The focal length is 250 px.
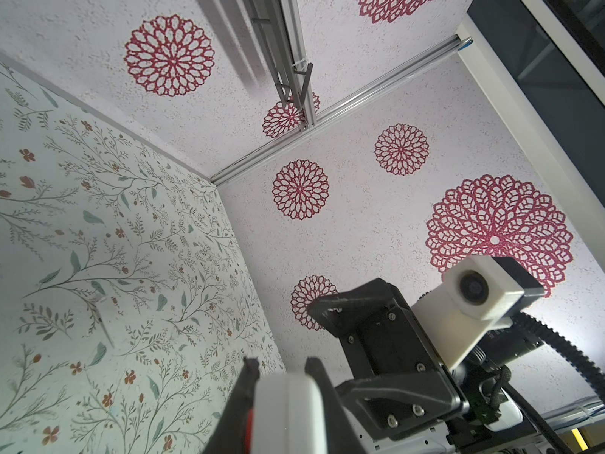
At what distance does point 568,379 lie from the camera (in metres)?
0.762

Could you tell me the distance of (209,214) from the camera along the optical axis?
74.4 centimetres

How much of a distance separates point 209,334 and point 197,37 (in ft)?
1.795

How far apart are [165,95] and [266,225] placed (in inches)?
19.22

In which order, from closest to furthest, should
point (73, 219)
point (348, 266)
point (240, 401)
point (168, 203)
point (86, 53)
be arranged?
point (240, 401) < point (73, 219) < point (86, 53) < point (168, 203) < point (348, 266)

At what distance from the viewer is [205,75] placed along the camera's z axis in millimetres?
553

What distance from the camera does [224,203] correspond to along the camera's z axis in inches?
36.80

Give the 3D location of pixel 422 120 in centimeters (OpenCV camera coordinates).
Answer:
(39.9, -33.6, 88.3)

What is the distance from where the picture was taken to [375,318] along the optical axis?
0.782ft

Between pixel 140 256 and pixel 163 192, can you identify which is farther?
pixel 163 192

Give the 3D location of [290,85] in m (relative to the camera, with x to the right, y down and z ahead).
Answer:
(-0.028, -0.277, 0.528)

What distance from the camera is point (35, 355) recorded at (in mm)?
226

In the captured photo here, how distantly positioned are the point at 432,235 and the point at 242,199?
0.659m

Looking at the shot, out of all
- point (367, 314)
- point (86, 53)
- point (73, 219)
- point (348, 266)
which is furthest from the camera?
point (348, 266)

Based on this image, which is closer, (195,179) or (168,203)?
(168,203)

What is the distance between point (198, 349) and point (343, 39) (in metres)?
0.745

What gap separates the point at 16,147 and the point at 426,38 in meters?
1.010

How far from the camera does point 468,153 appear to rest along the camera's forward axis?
856 millimetres

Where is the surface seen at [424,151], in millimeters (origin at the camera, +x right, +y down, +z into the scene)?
(400, -235, 873)

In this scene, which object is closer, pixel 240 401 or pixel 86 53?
pixel 240 401

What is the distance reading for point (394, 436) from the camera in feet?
0.668

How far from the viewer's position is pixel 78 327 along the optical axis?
27.4 cm

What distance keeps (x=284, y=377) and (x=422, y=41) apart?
102.8cm
